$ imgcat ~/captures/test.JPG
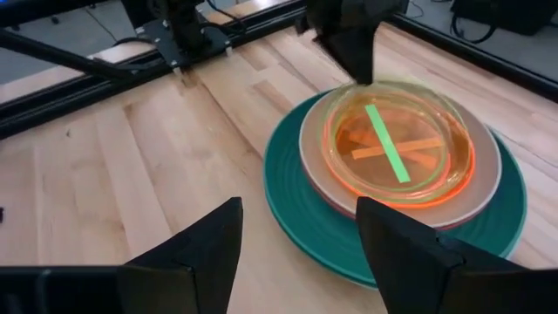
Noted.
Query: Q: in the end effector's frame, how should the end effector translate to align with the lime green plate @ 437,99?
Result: right by 17.7 cm and up by 0.5 cm
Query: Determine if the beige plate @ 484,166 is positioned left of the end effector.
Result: no
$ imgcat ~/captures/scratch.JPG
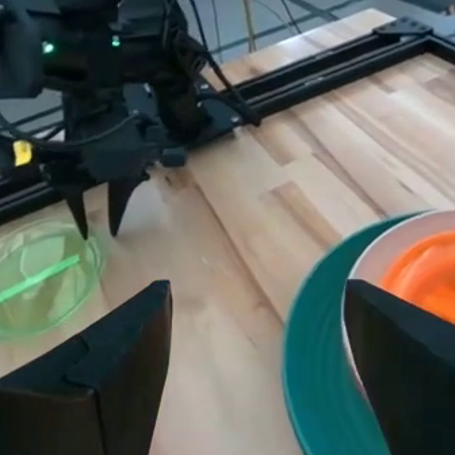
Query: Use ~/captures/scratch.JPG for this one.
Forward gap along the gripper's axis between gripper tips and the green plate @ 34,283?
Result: roughly 30.6 cm
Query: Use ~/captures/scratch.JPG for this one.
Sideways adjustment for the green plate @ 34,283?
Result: left by 20.9 cm
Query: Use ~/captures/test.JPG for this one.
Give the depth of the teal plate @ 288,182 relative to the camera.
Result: roughly 30.5 cm
